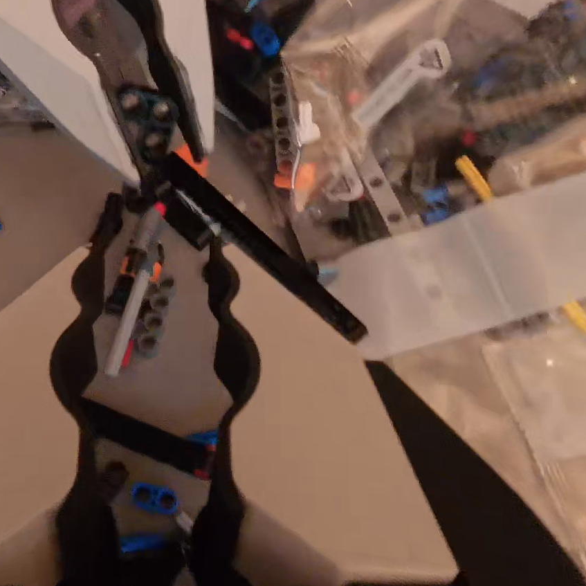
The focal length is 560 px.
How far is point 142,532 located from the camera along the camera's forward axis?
17.4 cm

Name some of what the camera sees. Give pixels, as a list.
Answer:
- long black beam [266, 257]

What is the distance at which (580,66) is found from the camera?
22.3 centimetres

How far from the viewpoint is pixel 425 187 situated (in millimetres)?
225

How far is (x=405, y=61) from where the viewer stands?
215mm

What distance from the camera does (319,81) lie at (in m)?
0.216

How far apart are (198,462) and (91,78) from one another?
122 mm

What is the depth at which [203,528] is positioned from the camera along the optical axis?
17.4 centimetres

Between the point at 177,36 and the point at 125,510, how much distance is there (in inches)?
5.67

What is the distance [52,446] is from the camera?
7.1cm

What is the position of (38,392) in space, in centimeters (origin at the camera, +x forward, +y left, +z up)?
(7.8, 4.0, -1.5)

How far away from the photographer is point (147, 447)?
0.592 ft

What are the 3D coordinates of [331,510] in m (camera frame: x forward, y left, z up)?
(0.072, -0.003, -0.027)
